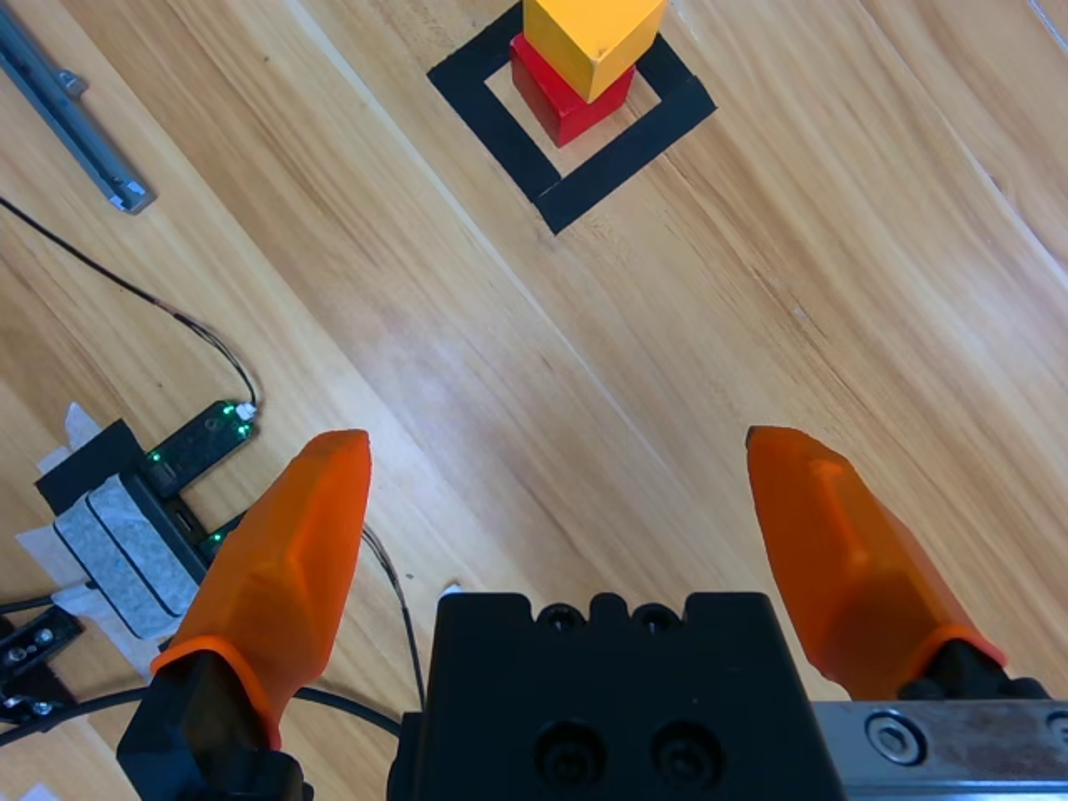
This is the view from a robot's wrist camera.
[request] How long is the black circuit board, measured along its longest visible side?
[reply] Somewhere around 5.6 centimeters.
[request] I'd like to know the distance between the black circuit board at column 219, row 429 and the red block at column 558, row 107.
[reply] I get 21.9 centimeters.
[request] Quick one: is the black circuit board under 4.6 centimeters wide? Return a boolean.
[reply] True
